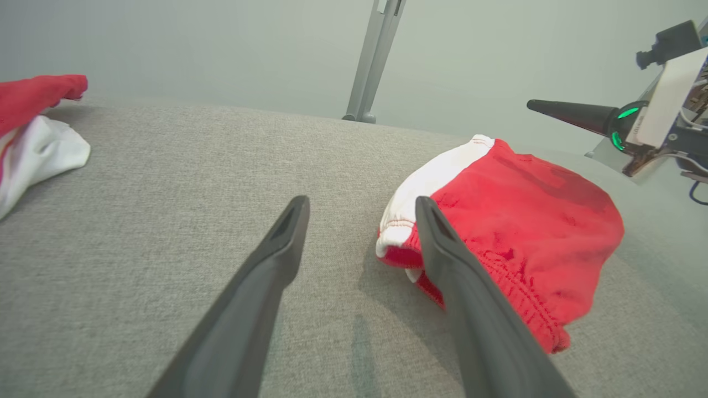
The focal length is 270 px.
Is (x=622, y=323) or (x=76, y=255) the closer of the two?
(x=76, y=255)

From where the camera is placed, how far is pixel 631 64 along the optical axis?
30.92 inches

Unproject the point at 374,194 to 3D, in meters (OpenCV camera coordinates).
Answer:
(0.018, 0.003, 0.234)

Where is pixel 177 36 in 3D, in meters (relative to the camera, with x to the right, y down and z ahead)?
(-0.326, -0.287, 0.486)

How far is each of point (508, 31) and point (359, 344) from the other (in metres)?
0.784

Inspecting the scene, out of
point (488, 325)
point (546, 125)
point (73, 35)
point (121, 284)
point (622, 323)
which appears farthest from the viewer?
point (546, 125)

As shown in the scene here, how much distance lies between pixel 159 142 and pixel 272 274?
0.212 meters

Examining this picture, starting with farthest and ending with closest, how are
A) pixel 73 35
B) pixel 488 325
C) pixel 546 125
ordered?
pixel 546 125 > pixel 73 35 > pixel 488 325

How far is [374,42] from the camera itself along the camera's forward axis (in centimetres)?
58.8

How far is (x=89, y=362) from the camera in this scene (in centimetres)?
10.6

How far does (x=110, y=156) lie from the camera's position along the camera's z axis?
0.194m

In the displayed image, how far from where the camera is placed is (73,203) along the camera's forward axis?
0.514ft

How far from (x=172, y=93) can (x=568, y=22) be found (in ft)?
3.115

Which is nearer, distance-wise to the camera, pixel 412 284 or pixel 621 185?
pixel 412 284

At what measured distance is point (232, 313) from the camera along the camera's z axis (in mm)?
61

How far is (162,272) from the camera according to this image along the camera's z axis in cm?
14.1

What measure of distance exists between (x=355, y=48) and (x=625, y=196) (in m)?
0.560

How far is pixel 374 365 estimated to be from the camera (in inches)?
5.30

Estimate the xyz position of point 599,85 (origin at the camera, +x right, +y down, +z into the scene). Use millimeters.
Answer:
(771, -333, 818)

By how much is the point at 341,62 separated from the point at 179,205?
520 millimetres

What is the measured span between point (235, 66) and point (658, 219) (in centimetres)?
77.4

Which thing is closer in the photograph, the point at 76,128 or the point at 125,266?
the point at 125,266

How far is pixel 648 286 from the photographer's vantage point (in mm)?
243
